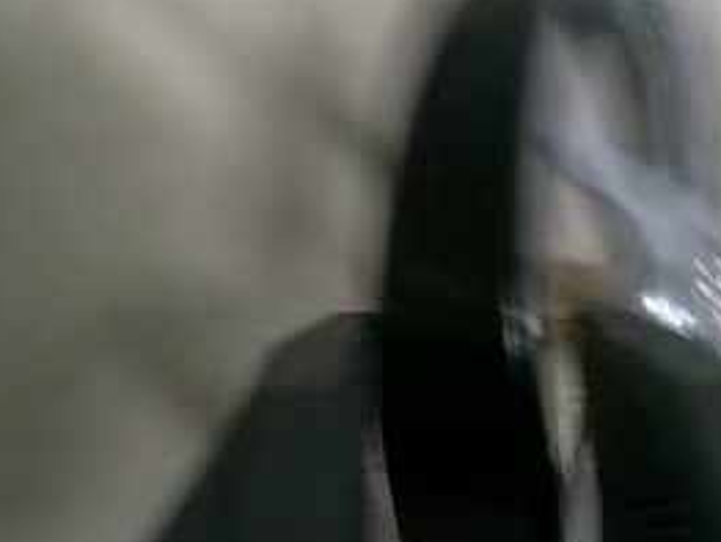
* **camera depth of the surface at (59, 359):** 4.0 inches
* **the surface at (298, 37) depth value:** 5.4 inches
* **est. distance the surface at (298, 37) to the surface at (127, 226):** 1.6 inches
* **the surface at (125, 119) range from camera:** 4.6 inches
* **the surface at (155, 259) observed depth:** 4.4 inches
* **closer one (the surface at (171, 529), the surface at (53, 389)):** The surface at (171, 529)
